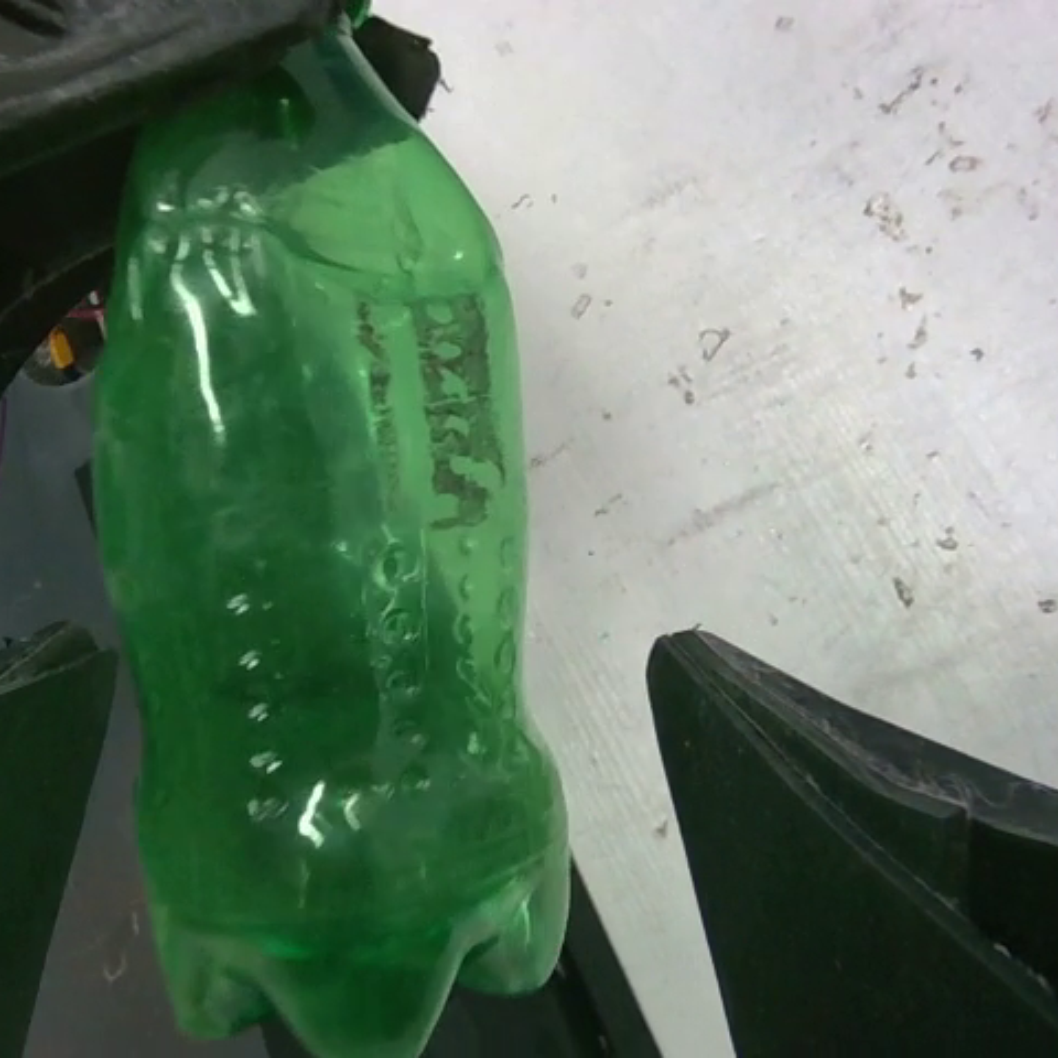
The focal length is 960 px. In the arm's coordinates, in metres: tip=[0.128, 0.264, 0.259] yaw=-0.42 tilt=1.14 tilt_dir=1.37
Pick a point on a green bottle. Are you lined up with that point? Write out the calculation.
Green bottle: pixel (309, 373)
Going straight down, the gripper lands at: (377, 644)
Gap right in the image ≈ 0.014 m (as if seen from straight overhead; perspective puts the point's pixel left of the landing spot)
Gap up in the image ≈ 0.025 m
Image right, in the arm's axes = (cos(yaw), sin(yaw)) = (cos(-0.42), sin(-0.42)) = (0.913, -0.408)
Image up, in the arm's axes = (-sin(yaw), cos(yaw)) = (0.408, 0.913)
Move = gap right × image right + gap up × image up = 0.014 × (0.913, -0.408) + 0.025 × (0.408, 0.913) = (0.023, 0.017) m
New position = tip + move = (0.128, 0.264) + (0.023, 0.017) = (0.151, 0.281) m
Distance to move = √(0.023² + 0.017²) = 0.029 m
Lined up (within 0.02 m)? 0.029 ≥ 0.02, so no
